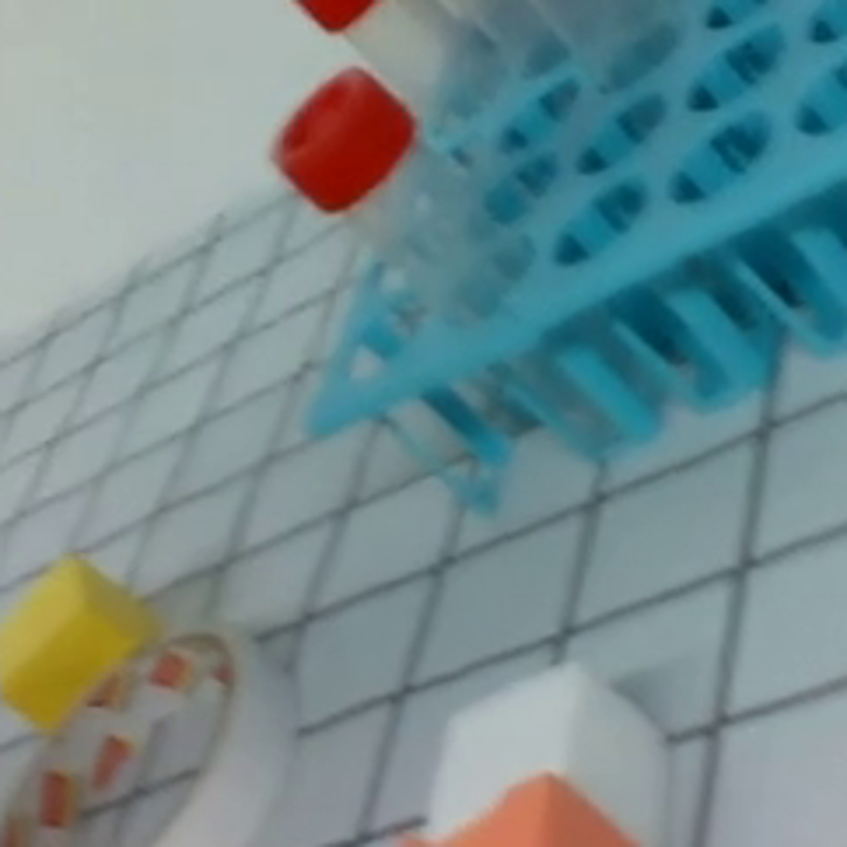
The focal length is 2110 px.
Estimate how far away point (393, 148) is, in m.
0.44
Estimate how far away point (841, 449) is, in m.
0.41
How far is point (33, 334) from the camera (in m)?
0.83
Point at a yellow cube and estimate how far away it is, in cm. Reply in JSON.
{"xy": [75, 624], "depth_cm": 54.2}
